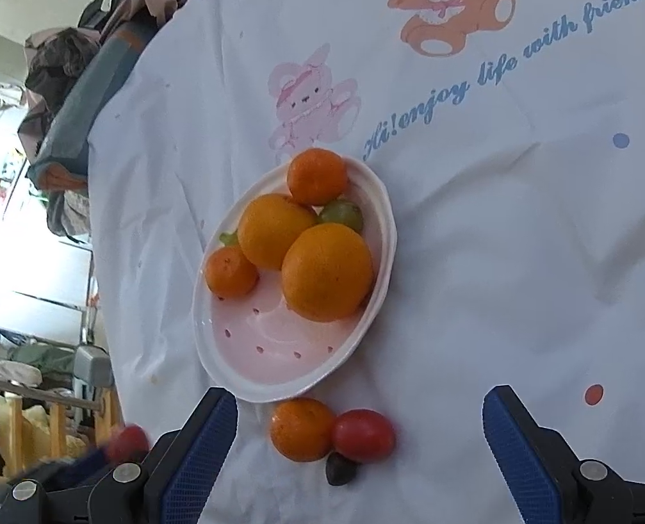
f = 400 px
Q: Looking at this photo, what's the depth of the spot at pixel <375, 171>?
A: 281 mm
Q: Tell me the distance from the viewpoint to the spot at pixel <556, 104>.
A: 193 mm
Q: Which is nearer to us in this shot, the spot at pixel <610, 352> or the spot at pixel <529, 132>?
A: The spot at pixel <610, 352>
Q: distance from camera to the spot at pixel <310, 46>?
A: 393 mm
